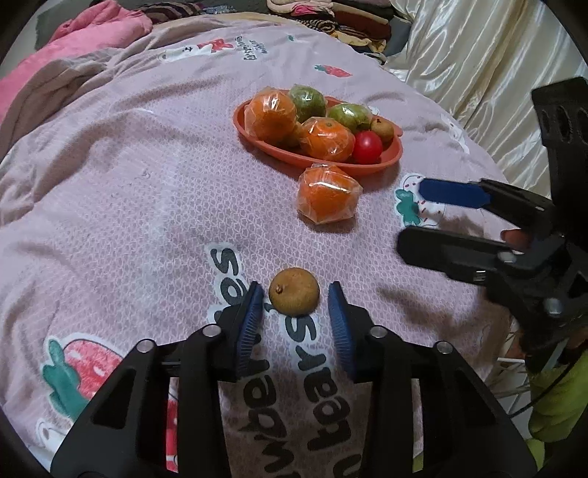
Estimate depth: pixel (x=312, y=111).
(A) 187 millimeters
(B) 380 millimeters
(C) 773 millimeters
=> A
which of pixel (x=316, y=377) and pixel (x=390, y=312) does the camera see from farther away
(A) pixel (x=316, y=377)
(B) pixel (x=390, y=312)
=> B
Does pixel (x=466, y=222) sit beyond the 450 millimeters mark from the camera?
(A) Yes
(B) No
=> B
